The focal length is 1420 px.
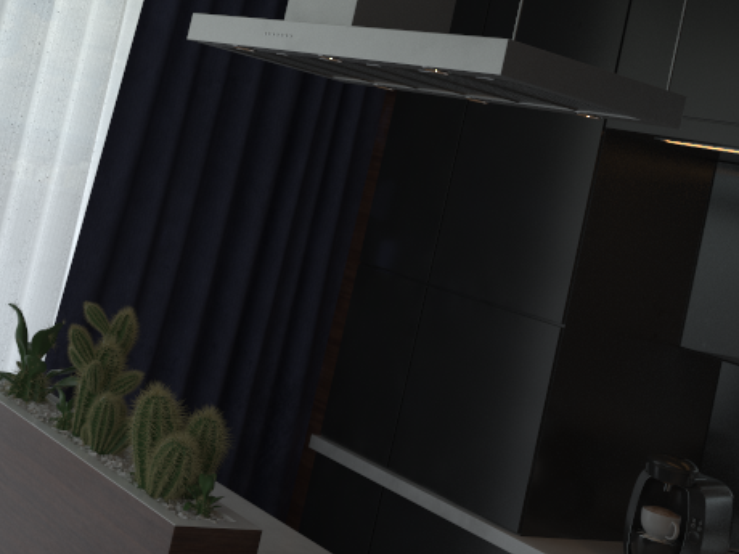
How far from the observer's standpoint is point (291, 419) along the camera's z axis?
4644 mm

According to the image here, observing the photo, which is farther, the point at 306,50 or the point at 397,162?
the point at 397,162

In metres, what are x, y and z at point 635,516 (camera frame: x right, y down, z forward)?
(0.69, 0.61, 3.92)

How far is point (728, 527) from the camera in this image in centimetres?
393

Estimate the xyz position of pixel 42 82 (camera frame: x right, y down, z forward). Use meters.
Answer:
(-0.94, -0.55, 4.03)

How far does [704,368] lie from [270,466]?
1.39 meters

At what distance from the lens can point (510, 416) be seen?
402 centimetres

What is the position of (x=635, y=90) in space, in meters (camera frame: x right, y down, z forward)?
(0.46, -0.32, 2.48)

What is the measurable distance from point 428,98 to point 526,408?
1.06m

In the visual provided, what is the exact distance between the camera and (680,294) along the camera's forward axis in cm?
416

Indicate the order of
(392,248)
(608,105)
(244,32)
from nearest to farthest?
(608,105), (244,32), (392,248)

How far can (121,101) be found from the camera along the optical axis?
13.4 feet

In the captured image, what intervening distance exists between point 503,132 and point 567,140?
0.26m

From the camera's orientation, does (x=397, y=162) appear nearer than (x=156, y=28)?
No

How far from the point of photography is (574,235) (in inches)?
154

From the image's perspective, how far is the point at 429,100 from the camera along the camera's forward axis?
14.6 feet

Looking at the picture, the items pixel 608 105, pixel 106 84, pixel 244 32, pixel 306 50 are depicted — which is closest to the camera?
pixel 608 105

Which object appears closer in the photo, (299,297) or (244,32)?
(244,32)

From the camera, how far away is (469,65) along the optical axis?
2347mm

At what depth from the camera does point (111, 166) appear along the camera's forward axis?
4100 mm

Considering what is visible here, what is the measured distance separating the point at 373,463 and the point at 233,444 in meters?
0.44

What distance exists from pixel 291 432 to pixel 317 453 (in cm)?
10

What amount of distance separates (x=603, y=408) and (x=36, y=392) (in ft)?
5.44
